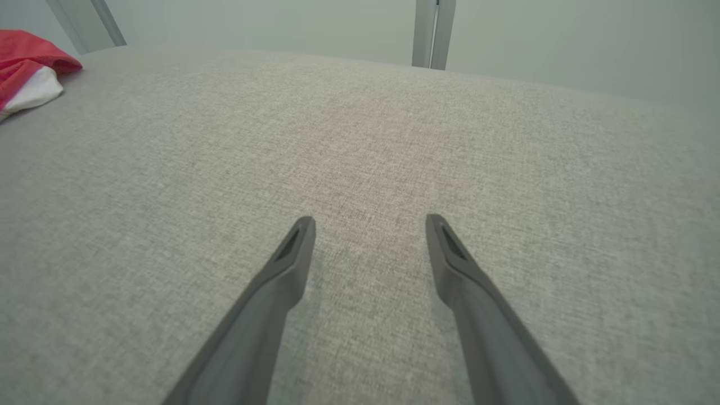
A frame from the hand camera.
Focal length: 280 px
### From where this photo was taken, how far away is the surface at (123, 333)?
From the viewpoint of this photo, the surface at (123, 333) is 9.9 cm away.

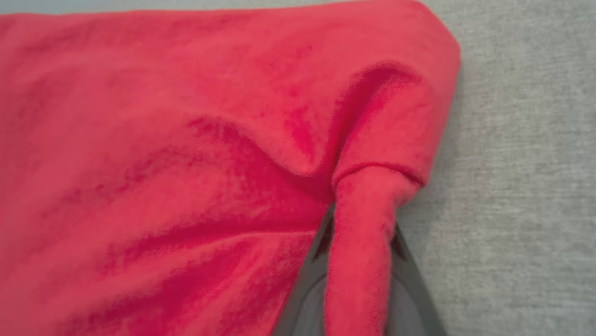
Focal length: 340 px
### From where this photo was taken, how far away is the surface at (590, 258)?
From the viewpoint of this photo, the surface at (590, 258) is 7.1 cm away.

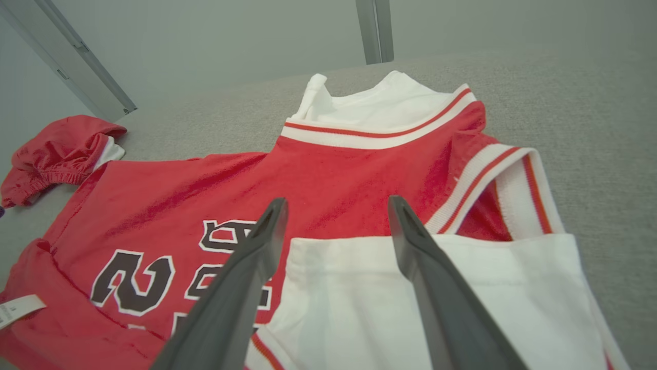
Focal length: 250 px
### From where this photo was taken, how far away is the surface at (365, 325)?
From the viewpoint of this photo, the surface at (365, 325) is 10.8 cm away.

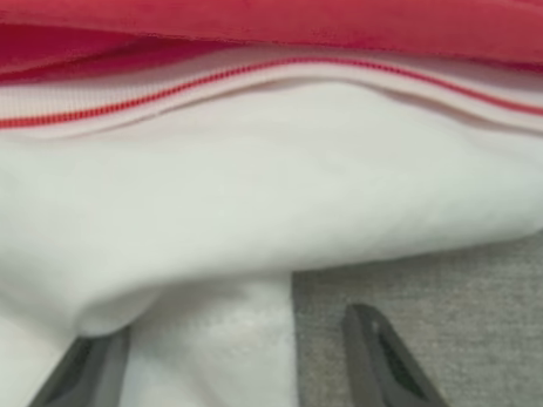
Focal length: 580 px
### From where this photo was taken, how far away is the surface at (219, 38)?
From the viewpoint of this photo, the surface at (219, 38) is 11.8 cm away.

